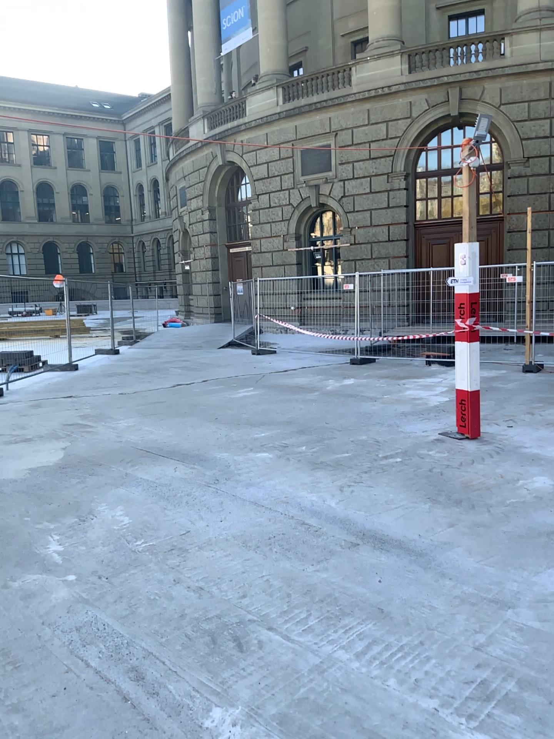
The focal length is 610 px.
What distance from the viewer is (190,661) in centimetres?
264

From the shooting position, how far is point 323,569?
3.49 metres

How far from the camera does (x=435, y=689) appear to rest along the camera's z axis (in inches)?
95.7

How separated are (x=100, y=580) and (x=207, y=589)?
61cm

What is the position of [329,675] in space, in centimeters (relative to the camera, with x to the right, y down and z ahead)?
(22, 129, 253)

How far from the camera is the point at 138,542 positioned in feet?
12.7

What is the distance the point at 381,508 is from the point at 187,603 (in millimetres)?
1773

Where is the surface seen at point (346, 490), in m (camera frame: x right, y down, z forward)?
(0.55, 1.01, 4.78)

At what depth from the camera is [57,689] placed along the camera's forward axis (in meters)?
2.46

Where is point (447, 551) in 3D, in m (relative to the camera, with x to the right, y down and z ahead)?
(1.03, 1.14, 3.68)

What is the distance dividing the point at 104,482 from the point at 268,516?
1.50 metres

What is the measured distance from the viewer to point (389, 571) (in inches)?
135

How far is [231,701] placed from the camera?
2375 millimetres

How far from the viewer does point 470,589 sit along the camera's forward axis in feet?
10.6

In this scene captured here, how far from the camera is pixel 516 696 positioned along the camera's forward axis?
239cm
